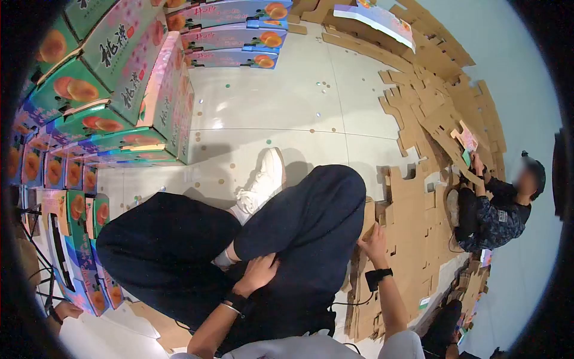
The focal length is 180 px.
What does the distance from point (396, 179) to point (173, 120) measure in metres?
0.770

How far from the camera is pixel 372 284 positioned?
1.443 ft

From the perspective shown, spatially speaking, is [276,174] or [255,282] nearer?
[255,282]

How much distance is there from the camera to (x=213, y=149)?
52.3 centimetres

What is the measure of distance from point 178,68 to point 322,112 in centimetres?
50.4

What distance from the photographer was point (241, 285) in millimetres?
369

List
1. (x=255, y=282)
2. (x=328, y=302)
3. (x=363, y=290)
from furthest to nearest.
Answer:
(x=363, y=290) → (x=328, y=302) → (x=255, y=282)

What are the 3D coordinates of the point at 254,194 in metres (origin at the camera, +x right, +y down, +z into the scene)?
(-0.086, 0.050, 0.462)

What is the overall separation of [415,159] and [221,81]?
0.937m

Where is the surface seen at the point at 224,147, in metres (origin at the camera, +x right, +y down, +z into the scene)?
(-0.195, -0.084, 0.533)

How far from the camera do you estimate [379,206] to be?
62.4 centimetres

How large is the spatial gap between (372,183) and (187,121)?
68.2cm

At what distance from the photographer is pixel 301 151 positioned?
60.1 centimetres

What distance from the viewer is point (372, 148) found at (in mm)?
682

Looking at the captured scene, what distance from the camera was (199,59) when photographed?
0.501 meters

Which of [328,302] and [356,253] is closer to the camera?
[328,302]

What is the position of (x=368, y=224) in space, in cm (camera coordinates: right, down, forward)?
(27.7, 16.9, 57.6)

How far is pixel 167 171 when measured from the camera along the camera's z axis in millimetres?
475

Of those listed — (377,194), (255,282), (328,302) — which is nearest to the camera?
(255,282)

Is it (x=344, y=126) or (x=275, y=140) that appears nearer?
(x=275, y=140)

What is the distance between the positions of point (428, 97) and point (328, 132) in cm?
91.4

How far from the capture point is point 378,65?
0.804 meters

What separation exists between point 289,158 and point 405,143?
1.949ft
